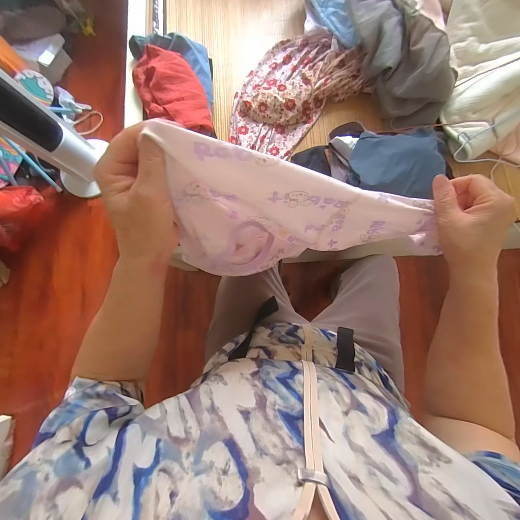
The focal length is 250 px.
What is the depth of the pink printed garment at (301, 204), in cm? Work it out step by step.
Edge pixels: (143, 130), (434, 218)
Physical size ≈ 38.6 cm
Apparent size = √((434 − 143)² + (218 − 130)²) = 304 px
Depth = focal length × physical size ÷ apparent size = 250 × 38.6 ÷ 304 = 31.7 cm
